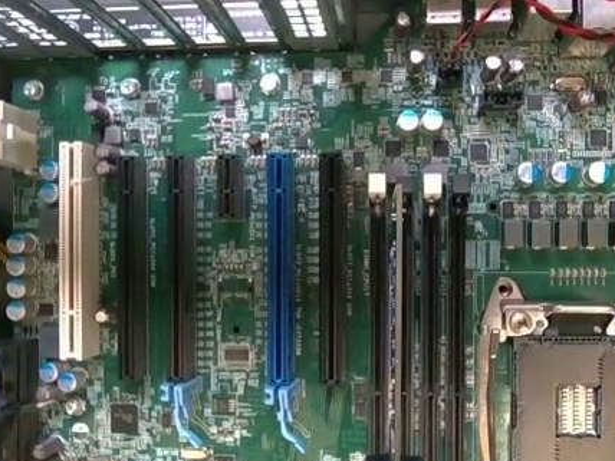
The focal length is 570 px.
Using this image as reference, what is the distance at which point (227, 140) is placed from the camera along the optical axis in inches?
9.32

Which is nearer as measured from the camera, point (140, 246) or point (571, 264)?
point (571, 264)

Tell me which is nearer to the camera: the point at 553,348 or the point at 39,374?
the point at 553,348

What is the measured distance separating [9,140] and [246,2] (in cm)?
10.9

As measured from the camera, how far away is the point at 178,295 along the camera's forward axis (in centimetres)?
22.7

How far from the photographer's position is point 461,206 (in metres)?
0.21

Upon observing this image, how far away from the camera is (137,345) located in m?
0.23

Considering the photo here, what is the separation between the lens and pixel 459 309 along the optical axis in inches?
8.55

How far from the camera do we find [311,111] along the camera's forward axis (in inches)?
9.14

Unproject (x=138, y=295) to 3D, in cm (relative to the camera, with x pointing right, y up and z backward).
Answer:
(-6.8, -2.6, -23.4)

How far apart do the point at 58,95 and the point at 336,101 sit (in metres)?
0.12

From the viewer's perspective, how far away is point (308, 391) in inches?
8.95

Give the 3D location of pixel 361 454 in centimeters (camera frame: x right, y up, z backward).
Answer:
(2.2, -9.0, -22.2)

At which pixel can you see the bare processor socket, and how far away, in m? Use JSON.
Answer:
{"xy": [579, 404], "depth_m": 0.209}

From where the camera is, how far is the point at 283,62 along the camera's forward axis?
235 mm

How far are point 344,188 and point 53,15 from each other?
12.0 cm

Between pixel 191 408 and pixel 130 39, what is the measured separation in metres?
0.15
